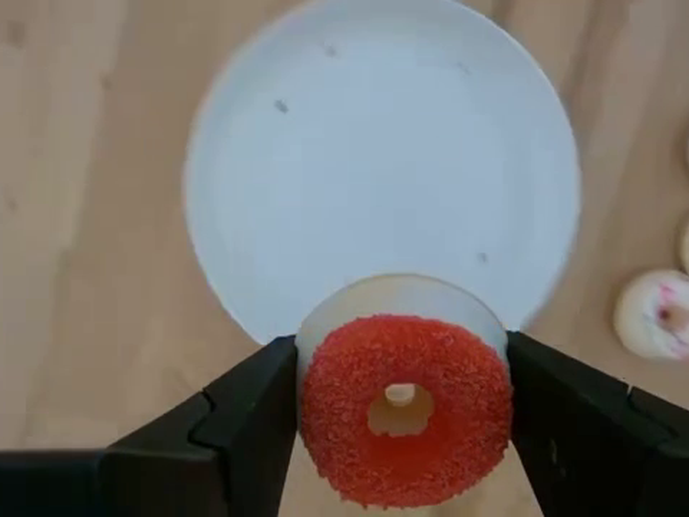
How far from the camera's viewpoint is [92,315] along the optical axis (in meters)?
0.264

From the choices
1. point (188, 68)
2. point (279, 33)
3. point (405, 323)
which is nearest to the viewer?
point (405, 323)

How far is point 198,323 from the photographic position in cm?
26.5

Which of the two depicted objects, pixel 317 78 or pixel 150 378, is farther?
pixel 150 378

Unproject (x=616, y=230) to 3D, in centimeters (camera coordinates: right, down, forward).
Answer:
(15.3, -1.6, 25.9)

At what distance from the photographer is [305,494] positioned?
0.278 metres

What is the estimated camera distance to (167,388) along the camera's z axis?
0.884 ft

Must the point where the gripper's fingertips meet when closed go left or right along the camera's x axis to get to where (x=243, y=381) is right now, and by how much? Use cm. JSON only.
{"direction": "left", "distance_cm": 2.9}

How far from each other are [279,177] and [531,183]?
0.132 m

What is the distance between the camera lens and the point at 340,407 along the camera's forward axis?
8.8 centimetres

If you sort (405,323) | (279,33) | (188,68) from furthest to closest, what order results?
1. (188,68)
2. (279,33)
3. (405,323)

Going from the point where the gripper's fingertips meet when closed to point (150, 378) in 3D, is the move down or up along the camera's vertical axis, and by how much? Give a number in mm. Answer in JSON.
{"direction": "down", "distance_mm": 49}

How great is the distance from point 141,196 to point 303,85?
0.350ft

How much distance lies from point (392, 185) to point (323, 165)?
3.8cm

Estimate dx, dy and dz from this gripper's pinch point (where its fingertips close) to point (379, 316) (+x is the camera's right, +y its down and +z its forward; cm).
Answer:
(-0.5, -1.0, -2.4)

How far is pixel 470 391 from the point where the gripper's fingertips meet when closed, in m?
0.027

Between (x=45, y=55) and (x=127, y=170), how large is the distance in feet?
0.238

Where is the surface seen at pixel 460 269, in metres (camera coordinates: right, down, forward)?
(0.062, 0.006, 0.250)

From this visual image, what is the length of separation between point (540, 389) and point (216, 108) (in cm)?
20.2

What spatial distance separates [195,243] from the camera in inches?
9.23

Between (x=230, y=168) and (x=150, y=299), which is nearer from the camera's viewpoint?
(x=230, y=168)

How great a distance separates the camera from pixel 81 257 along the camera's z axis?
260mm

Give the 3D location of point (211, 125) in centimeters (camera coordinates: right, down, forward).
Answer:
(-6.6, -6.6, 23.2)

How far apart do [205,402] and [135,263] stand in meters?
0.213

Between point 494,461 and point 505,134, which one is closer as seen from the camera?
point 494,461

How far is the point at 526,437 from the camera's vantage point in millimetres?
90

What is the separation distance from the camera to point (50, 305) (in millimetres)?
264
